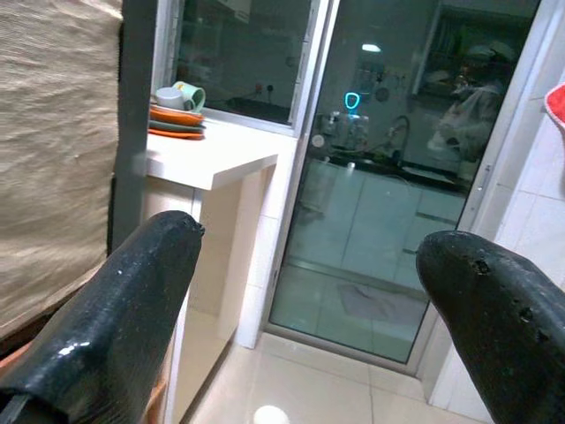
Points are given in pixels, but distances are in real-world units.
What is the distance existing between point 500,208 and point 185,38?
110.1 centimetres

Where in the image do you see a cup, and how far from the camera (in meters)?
(168, 96), 0.986 meters

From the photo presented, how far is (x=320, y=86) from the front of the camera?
44.58 inches

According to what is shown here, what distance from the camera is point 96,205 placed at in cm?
45.7

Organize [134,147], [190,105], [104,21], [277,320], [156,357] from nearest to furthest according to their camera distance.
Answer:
[156,357]
[104,21]
[134,147]
[190,105]
[277,320]

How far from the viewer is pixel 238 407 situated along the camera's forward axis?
106.3 cm

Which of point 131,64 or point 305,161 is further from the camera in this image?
point 305,161

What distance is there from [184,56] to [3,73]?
0.938 meters

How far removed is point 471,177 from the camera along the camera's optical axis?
3.746 feet

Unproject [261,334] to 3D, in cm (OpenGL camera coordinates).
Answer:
(-8.5, -48.1, -136.7)

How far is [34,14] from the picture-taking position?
32.4 cm

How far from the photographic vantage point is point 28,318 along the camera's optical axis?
15.34 inches

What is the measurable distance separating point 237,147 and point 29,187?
2.314ft

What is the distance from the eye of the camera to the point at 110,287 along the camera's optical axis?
0.063m

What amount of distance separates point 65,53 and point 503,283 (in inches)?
16.95

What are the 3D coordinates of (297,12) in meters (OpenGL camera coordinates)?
(0.039, 0.588, -1.070)

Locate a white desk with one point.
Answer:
(212,159)

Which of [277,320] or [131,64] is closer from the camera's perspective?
[131,64]

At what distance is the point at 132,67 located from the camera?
46.9 cm
